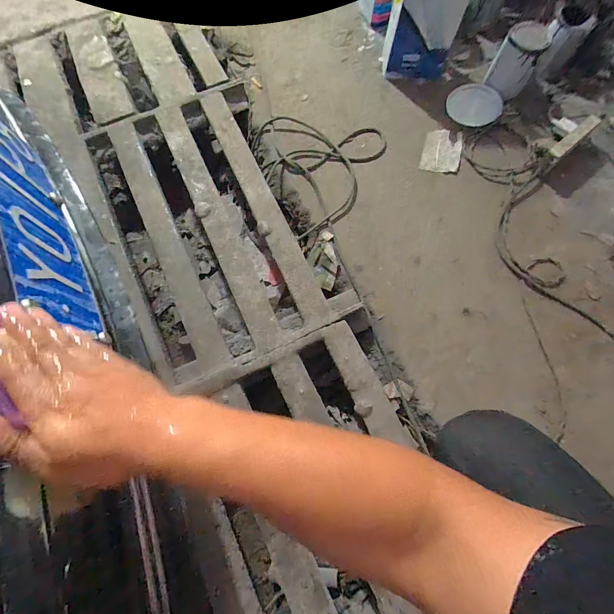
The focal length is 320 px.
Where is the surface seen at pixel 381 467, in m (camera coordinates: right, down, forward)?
(0.051, 0.111, 0.220)

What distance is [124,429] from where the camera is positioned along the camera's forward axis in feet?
0.723

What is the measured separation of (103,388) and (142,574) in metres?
0.246

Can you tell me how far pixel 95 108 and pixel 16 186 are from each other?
72.5cm

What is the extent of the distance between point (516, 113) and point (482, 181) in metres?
0.327

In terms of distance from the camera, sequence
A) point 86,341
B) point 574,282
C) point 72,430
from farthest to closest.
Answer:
1. point 574,282
2. point 86,341
3. point 72,430

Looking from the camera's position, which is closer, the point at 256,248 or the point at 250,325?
the point at 250,325

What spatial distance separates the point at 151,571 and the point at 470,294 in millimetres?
757

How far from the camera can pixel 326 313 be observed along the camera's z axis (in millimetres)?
705

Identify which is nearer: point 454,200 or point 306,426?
point 306,426

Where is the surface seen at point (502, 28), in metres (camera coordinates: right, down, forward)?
(0.555, -0.792, 0.905)

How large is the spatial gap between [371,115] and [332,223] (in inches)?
15.37

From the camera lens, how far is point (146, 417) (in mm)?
229

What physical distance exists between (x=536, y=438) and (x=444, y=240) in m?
0.544

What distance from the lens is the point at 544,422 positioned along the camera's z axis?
0.663 m

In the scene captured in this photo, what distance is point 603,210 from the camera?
77.2 cm

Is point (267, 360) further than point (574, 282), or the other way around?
point (574, 282)

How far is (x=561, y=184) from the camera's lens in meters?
0.813

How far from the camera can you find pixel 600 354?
0.705 meters

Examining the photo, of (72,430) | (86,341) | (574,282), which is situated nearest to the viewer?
(72,430)

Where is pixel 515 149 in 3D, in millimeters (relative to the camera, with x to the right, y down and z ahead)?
(589, -445, 899)

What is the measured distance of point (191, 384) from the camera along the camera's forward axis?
2.123 feet

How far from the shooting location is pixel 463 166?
83.7 centimetres
